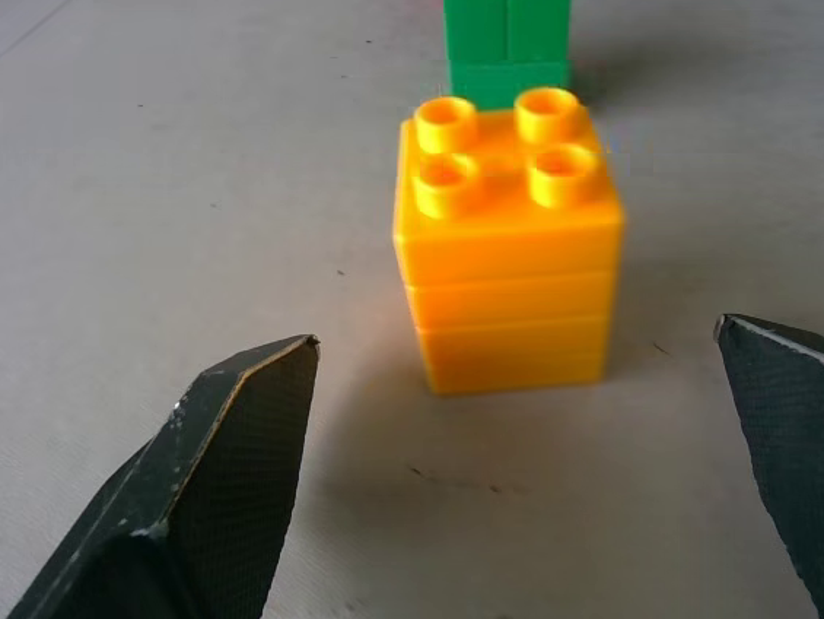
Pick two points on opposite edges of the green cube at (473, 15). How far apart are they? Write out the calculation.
Physical size ≈ 1.5 cm
Opposite edges: (445, 15), (505, 15)
Size in pixels = 505 − 445 = 60 px
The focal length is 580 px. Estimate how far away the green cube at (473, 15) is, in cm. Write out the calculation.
Distance = focal length × physical size / size in pixels = 580 × 1.5 / 60 = 14.5 cm
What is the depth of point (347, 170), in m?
0.154
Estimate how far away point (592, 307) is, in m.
0.092
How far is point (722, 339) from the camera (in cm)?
9.3
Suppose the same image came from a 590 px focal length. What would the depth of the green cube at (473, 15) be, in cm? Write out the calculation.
Distance = focal length × physical size / size in pixels = 590 × 1.5 / 60 = 14.8 cm
